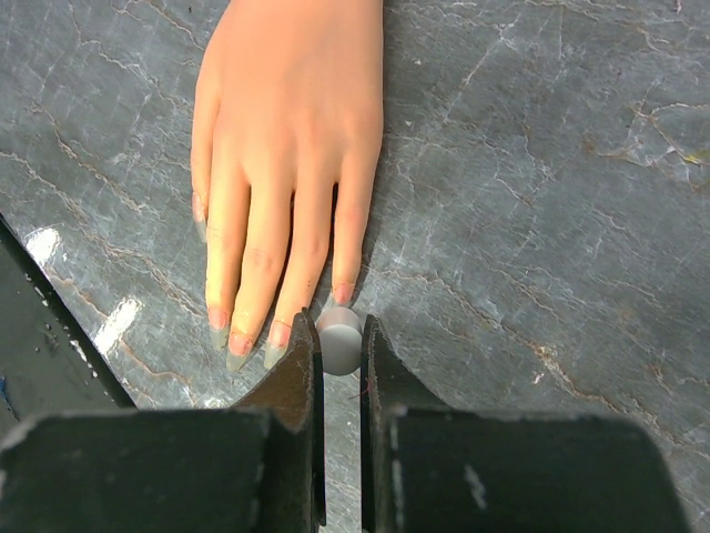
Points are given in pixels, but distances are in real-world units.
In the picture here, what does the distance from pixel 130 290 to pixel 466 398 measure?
0.178 metres

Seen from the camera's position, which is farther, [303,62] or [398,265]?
[398,265]

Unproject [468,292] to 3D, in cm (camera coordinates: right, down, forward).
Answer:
(4.6, 1.0, 17.3)

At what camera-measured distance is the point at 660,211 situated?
0.151 metres

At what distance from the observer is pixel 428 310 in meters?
0.178

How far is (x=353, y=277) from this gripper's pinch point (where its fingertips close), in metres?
0.037

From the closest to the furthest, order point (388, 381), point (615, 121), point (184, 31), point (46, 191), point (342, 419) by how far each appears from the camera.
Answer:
point (388, 381) → point (615, 121) → point (342, 419) → point (184, 31) → point (46, 191)

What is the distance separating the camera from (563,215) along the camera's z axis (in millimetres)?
162

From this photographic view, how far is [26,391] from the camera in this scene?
25.3cm

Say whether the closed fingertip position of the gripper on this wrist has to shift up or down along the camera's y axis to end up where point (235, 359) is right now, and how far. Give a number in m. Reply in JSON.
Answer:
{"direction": "down", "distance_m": 0.022}

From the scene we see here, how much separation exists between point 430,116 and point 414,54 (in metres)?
0.028

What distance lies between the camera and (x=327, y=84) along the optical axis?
0.529 ft

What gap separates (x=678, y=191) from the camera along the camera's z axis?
0.150m

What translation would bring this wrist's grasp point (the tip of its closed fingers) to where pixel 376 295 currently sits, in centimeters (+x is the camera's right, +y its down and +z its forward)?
(1.2, -0.9, 3.6)

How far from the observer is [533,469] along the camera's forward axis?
3.2 centimetres

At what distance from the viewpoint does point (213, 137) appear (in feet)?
0.587

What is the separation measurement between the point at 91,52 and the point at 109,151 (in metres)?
0.060

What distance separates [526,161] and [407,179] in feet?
0.153

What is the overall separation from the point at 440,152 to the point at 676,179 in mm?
83

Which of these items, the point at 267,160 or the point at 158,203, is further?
the point at 158,203

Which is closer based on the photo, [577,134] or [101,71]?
[577,134]

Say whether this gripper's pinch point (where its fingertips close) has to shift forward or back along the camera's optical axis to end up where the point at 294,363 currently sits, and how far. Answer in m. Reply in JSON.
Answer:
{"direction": "back", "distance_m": 0.046}

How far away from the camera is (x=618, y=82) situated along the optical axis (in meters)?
0.156

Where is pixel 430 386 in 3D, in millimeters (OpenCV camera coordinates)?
(32, 49, 177)

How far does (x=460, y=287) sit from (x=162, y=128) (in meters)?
0.171

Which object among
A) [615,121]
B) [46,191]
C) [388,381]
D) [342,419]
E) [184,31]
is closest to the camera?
[388,381]

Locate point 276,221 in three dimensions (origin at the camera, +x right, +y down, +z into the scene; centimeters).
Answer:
(-3.1, -1.9, 17.6)
